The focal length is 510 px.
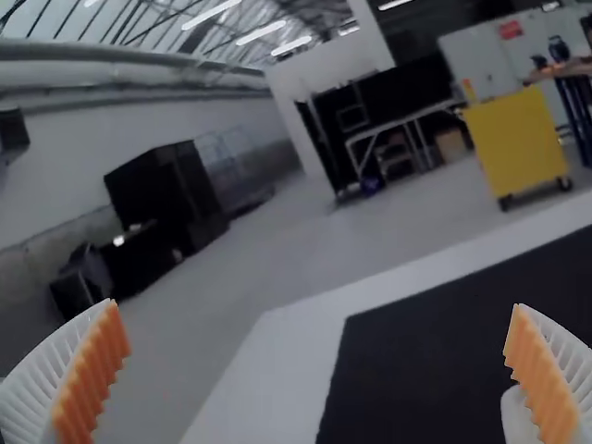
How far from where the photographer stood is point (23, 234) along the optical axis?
4374mm

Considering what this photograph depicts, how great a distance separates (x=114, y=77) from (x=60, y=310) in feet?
10.44

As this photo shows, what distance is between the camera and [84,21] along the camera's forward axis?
523.4 centimetres

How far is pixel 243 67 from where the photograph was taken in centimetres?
803.7

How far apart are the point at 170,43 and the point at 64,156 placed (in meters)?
2.74

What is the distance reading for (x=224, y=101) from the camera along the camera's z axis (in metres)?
7.83

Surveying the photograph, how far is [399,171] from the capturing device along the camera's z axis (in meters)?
5.95

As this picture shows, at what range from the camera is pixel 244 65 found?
795.9 cm

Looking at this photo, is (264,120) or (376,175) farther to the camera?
(264,120)

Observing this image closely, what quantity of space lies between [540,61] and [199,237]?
14.803 feet

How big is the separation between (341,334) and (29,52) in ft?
16.91

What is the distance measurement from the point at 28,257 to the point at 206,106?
408.2cm

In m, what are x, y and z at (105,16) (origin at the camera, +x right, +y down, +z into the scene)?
(-2.753, -2.777, 5.490)

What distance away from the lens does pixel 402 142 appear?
19.163 ft

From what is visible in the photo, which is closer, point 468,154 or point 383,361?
point 383,361

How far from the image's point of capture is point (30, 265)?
170.86 inches

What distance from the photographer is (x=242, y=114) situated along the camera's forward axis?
313.68 inches

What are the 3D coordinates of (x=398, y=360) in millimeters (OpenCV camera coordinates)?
(111, 181, 691)

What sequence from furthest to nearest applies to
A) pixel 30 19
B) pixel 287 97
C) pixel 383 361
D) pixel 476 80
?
pixel 287 97 > pixel 476 80 > pixel 30 19 > pixel 383 361

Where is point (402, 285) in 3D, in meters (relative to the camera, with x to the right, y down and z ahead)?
(0.163, 0.105, 0.982)

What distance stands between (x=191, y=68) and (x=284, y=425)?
24.907ft

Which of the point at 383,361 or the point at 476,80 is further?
the point at 476,80

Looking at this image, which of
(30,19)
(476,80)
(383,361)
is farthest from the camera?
(476,80)
